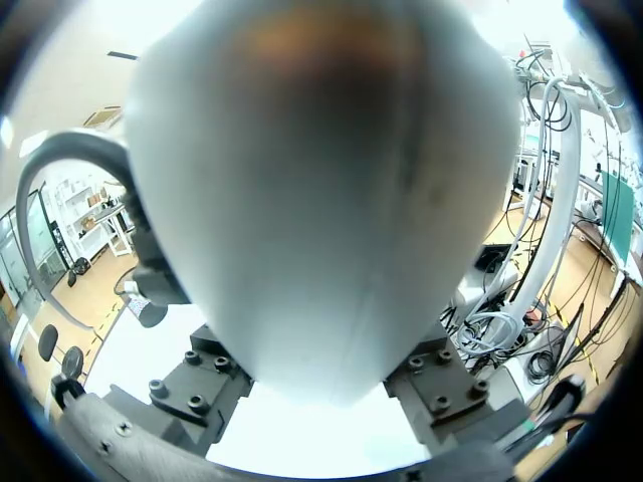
Pixel (470, 280) or pixel (268, 406), which one's closer? pixel (268, 406)
what is distance of pixel (159, 317) to the camera
I need it in mm. ~306 mm
What's the distance to pixel (498, 269) from the camera position? I need it in mm. ~792 mm
How far apart, point to point, are pixel (470, 280) and pixel (495, 308)? I need it in mm. ~216 mm
how far is pixel (159, 317) from pixel (268, 406) in real life
I need it in mm. ~291 mm
Need depth of pixel (164, 332) from the camera. I need it in mm. ~277 mm
Tell me how far into the scene pixel (480, 258) sits, measured from the camera. I need it in mm. ~820 mm
